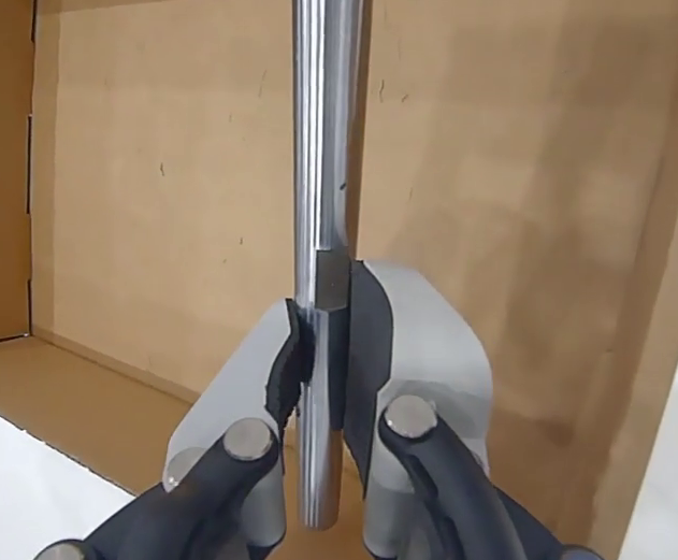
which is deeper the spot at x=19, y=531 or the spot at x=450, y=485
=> The spot at x=19, y=531.
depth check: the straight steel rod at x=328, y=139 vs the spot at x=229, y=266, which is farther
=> The spot at x=229, y=266.
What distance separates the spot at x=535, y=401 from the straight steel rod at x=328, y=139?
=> 0.131 meters.
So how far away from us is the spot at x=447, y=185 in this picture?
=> 0.191 meters.
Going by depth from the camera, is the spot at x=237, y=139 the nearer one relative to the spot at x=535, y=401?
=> No.
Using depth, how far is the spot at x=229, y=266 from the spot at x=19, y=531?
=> 0.280 meters.
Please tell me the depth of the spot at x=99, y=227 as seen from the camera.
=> 0.289 meters.
